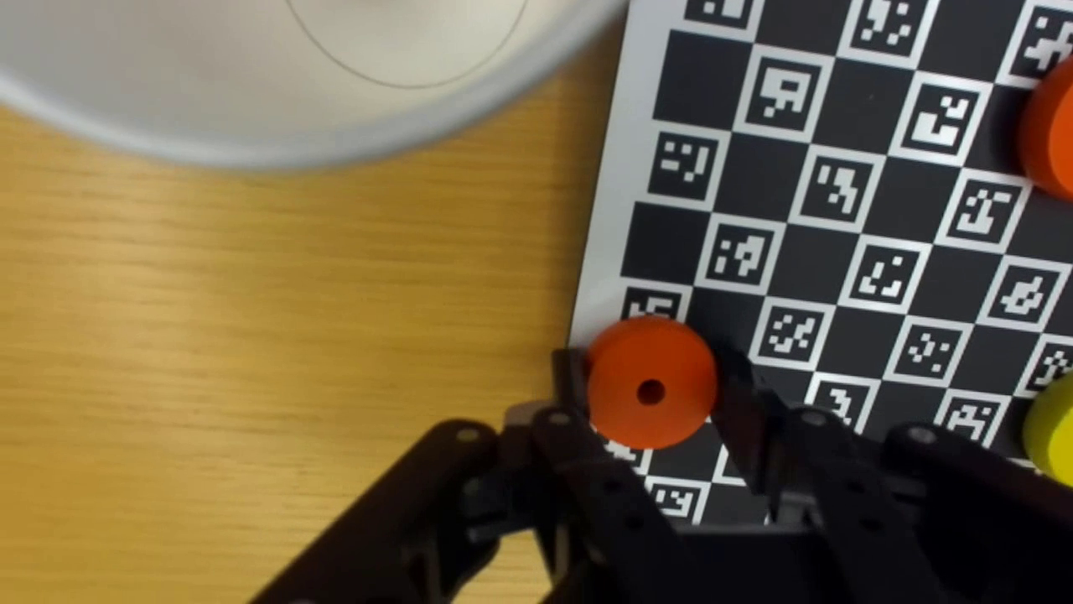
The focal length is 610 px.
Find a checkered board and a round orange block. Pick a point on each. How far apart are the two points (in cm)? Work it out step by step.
Checkered board: pixel (825, 223), depth ≈ 15.9 cm
Round orange block: pixel (654, 391), depth ≈ 16.5 cm
Difference in the image plane ≈ 6.2 cm
Depth difference = 16.5 - 15.9 = 0.6 cm
Straight-line distance = sqrt(difference in the image plane^2 + depth difference^2) = sqrt(6.2^2 + 0.6^2) = 6.2 cm
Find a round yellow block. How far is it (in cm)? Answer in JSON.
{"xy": [1049, 422], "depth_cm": 17.2}
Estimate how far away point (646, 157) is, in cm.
15.2
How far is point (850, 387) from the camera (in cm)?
17.5
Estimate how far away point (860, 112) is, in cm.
14.9
